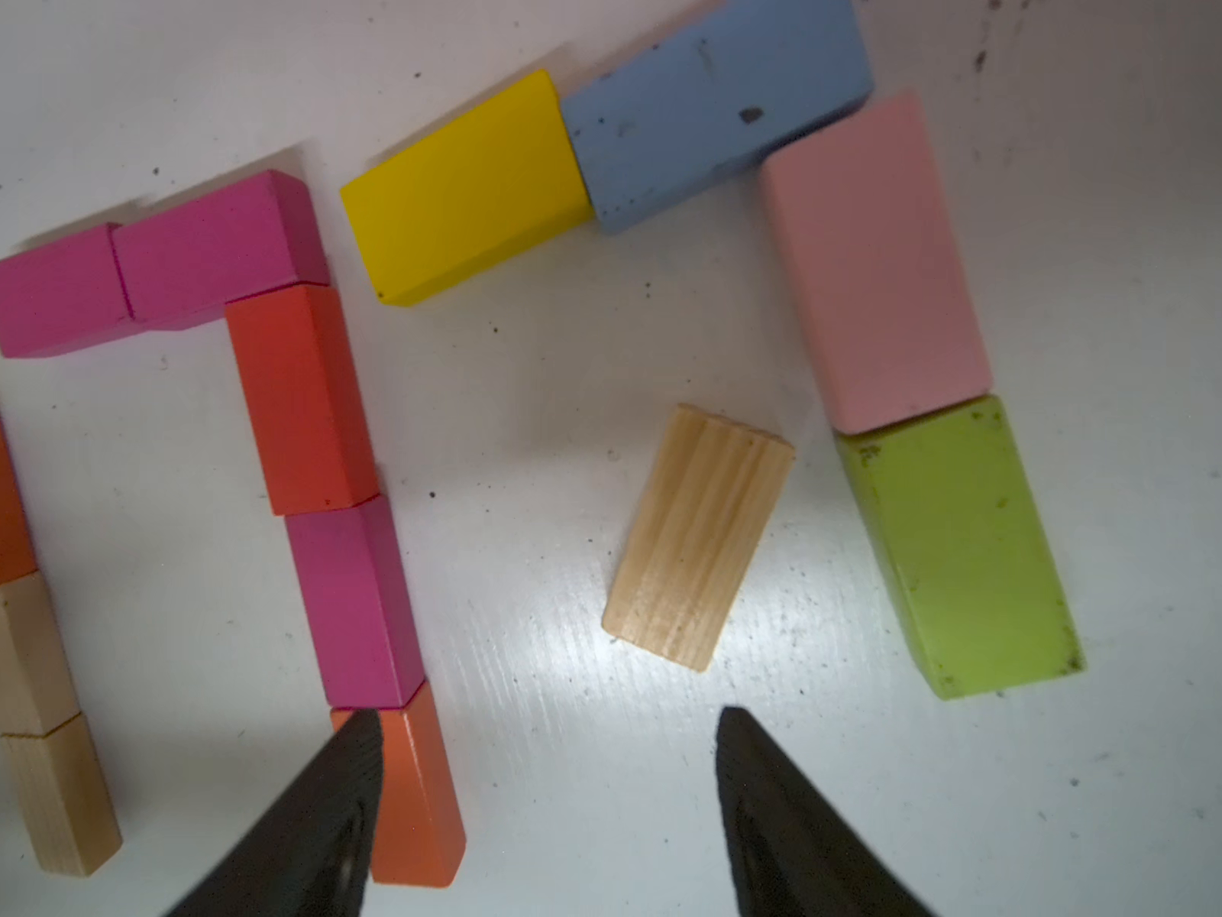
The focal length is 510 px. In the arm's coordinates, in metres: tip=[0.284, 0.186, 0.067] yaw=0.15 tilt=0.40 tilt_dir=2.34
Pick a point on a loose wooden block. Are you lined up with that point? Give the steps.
Loose wooden block: pixel (698, 541)
Going straight down, the gripper lands at: (590, 604)
Gap right in the picture: about 0.029 m
Gap up in the picture: about 0.024 m
Picture right, in the arm's axes = (cos(yaw), sin(yaw)) = (cos(0.15), sin(0.15)) = (0.989, 0.149)
Picture up, in the arm's axes = (-sin(yaw), cos(yaw)) = (-0.149, 0.989)
Move = gap right * picture right + gap up * picture up = 0.029 * (0.989, 0.149) + 0.024 * (-0.149, 0.989) = (0.025, 0.028) m
Target = tip + move = (0.284, 0.186) + (0.025, 0.028) = (0.309, 0.214) m
Distance to move = sqrt(0.025^2 + 0.028^2) = 0.038 m
Lined up (within 0.02 m)? 0.038 >= 0.02, so no
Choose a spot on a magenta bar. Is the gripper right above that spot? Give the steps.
Magenta bar: pixel (155, 270)
Going straight down, the gripper lands at: (590, 604)
Gap right in the picture: about -0.131 m
Gap up in the picture: about 0.092 m
Picture right, in the arm's axes = (cos(yaw), sin(yaw)) = (cos(0.15), sin(0.15)) = (0.989, 0.149)
Picture up, in the arm's axes = (-sin(yaw), cos(yaw)) = (-0.149, 0.989)
Move = gap right * picture right + gap up * picture up = -0.131 * (0.989, 0.149) + 0.092 * (-0.149, 0.989) = (-0.143, 0.071) m
Target = tip + move = (0.284, 0.186) + (-0.143, 0.071) = (0.141, 0.257) m
Distance to move = sqrt((-0.143)^2 + 0.071^2) = 0.160 m
Lined up (within 0.02 m)? 0.160 >= 0.02, so no
